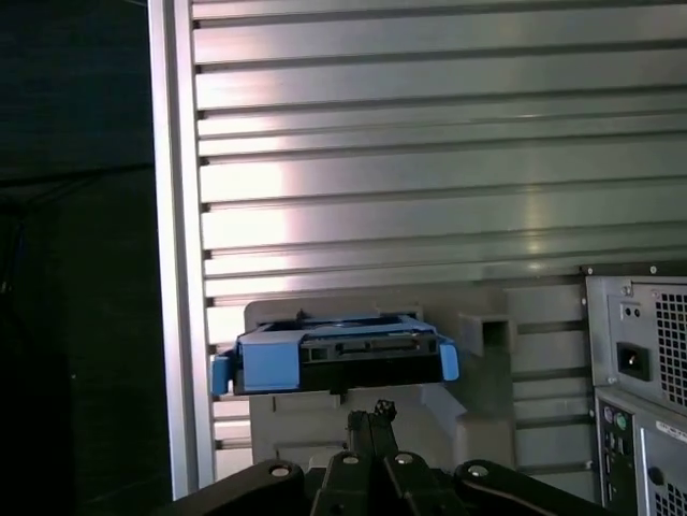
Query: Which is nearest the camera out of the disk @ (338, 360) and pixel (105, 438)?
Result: disk @ (338, 360)
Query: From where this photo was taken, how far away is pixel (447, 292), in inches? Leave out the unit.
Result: 14.0
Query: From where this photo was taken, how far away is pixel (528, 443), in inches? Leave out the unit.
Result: 14.0
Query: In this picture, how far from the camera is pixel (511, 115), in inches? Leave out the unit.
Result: 14.3
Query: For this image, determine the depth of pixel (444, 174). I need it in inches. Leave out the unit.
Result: 14.3
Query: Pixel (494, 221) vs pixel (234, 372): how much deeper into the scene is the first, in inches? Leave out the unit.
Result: 6.4
